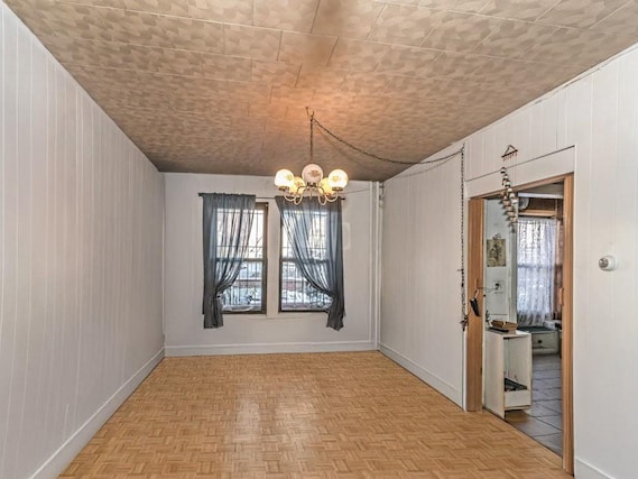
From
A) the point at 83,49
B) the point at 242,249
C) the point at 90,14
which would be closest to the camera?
the point at 90,14

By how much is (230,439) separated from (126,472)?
76 cm

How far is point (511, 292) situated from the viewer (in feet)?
15.2

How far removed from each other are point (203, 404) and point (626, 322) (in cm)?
336

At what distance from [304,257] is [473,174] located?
2.80 metres

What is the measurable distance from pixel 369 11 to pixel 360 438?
289 cm

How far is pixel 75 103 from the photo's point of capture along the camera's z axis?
9.03 feet

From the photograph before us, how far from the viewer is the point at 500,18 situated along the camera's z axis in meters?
2.02

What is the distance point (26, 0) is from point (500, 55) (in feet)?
7.95

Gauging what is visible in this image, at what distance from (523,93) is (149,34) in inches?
96.0

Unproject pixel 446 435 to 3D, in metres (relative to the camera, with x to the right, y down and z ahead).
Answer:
(1.01, 1.56, 3.31)

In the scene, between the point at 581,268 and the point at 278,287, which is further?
the point at 278,287

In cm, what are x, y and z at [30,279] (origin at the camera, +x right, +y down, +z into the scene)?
(-154, 22, 219)

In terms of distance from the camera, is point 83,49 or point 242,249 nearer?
point 83,49

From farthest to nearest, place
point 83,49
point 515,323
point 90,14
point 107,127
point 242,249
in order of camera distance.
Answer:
point 242,249 → point 515,323 → point 107,127 → point 83,49 → point 90,14

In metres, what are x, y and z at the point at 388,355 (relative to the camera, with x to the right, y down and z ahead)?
(0.97, 1.61, 5.80)

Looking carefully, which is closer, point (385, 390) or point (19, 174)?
point (19, 174)

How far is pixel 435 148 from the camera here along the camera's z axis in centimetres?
436

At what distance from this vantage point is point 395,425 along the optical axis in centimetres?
346

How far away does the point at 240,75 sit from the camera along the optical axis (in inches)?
104

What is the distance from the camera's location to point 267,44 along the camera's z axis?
2255 mm

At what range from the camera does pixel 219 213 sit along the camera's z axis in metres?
5.81

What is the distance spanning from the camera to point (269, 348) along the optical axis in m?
5.95
